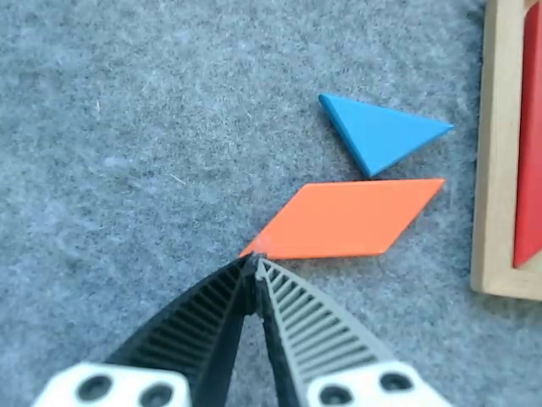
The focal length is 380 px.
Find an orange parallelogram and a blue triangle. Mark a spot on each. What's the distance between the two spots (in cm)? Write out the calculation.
Orange parallelogram: pixel (343, 219), depth ≈ 12.7 cm
Blue triangle: pixel (381, 131), depth ≈ 13.0 cm
Offset in the image plane ≈ 3.2 cm
Depth offset = 13.0 − 12.7 = 0.3 cm
Total distance = √(offset in the image plane² + depth offset²) = √(3.2² + 0.3²) = 3.2 cm
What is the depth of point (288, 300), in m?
0.101
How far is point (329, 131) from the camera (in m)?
0.140
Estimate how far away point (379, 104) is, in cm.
14.1
